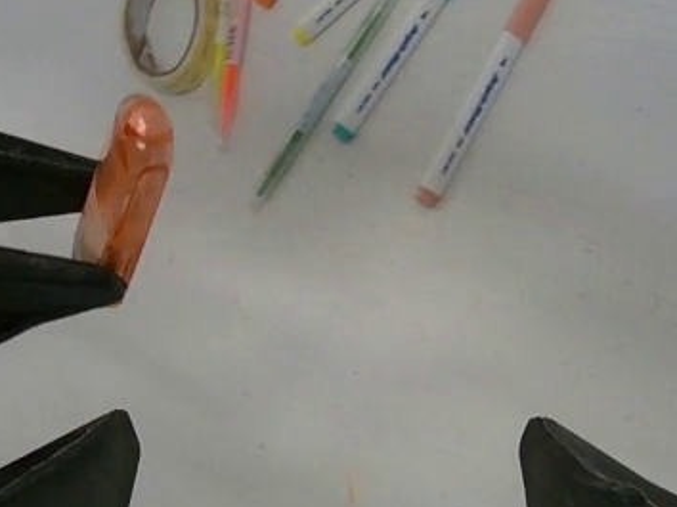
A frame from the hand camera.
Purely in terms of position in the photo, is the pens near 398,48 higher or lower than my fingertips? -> In the photo, the pens near 398,48 appears higher than the fingertips.
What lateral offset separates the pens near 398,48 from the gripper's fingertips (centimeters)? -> Looks like 2.5 centimeters right.
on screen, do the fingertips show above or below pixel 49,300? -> The fingertips appear below pixel 49,300 in the picture.
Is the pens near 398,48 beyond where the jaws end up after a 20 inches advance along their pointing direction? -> no
